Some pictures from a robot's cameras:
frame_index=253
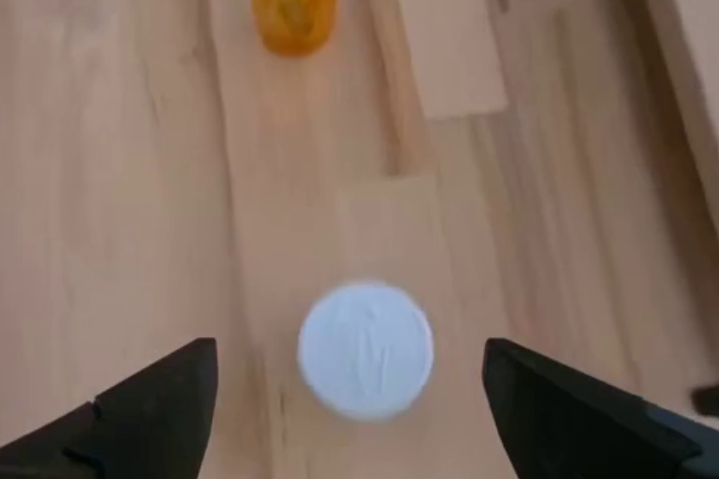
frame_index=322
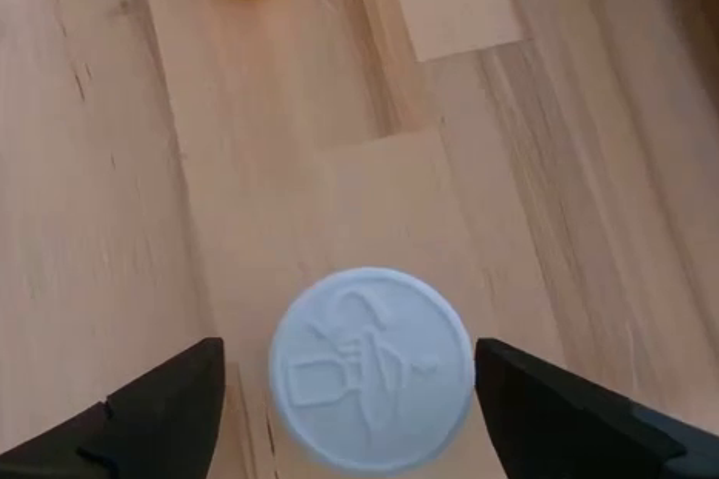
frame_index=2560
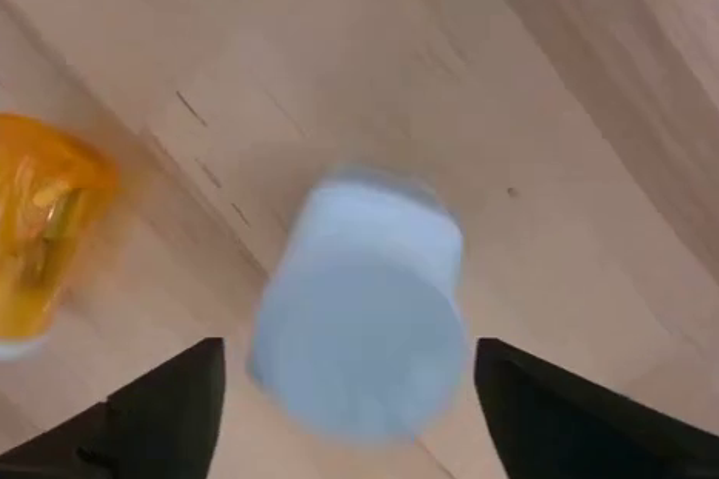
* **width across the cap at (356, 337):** 4.0 centimetres
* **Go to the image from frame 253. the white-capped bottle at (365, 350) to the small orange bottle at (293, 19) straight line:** 15.0 centimetres
